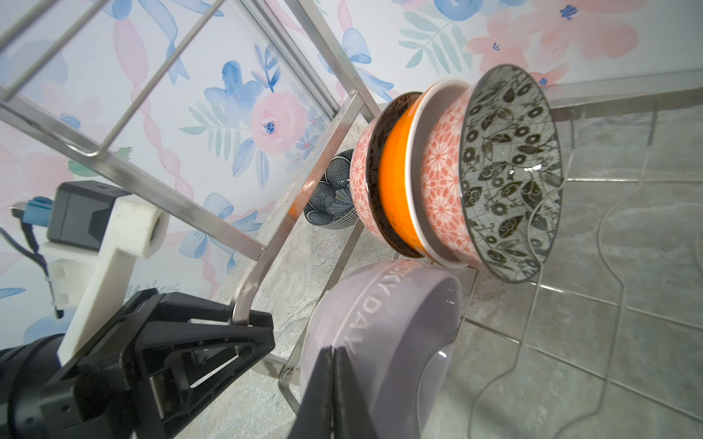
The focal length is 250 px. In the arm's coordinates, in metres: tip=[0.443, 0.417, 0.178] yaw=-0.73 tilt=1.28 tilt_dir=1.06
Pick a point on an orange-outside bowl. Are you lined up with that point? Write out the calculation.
Orange-outside bowl: pixel (395, 182)
Where the gripper would land, going straight down: (451, 408)
Offset right in the picture ≈ 0.037 m, after correcting for the viewing angle (in raw pixels, the point is left of the landing spot)
Offset up in the picture ≈ 0.087 m
Picture right, in the arm's axes = (cos(yaw), sin(yaw)) = (cos(-0.73), sin(-0.73)) = (0.745, -0.667)
Picture up, in the arm's axes = (-sin(yaw), cos(yaw)) = (0.667, 0.745)
Move = offset right · picture right + offset up · picture up = 0.037 · (0.745, -0.667) + 0.087 · (0.667, 0.745) = (0.086, 0.040) m
New position = tip + move = (0.443, 0.417) + (0.086, 0.040) = (0.529, 0.457) m
Length of the move = √(0.086² + 0.040²) = 0.095 m
Lined up (within 0.02 m)? 0.095 ≥ 0.02, so no
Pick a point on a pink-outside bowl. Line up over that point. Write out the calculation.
Pink-outside bowl: pixel (361, 190)
Where the gripper would land, going straight down: (451, 408)
Offset right in the picture ≈ 0.013 m, after correcting for the viewing angle (in raw pixels, the point is left of the landing spot)
Offset up in the picture ≈ 0.100 m
Picture right, in the arm's axes = (cos(yaw), sin(yaw)) = (cos(-0.73), sin(-0.73)) = (0.745, -0.667)
Picture up, in the arm's axes = (-sin(yaw), cos(yaw)) = (0.667, 0.745)
Move = offset right · picture right + offset up · picture up = 0.013 · (0.745, -0.667) + 0.100 · (0.667, 0.745) = (0.076, 0.066) m
New position = tip + move = (0.443, 0.417) + (0.076, 0.066) = (0.519, 0.483) m
Length of the move = √(0.076² + 0.066²) = 0.101 m
Already lined up (within 0.02 m)? 0.101 ≥ 0.02, so no
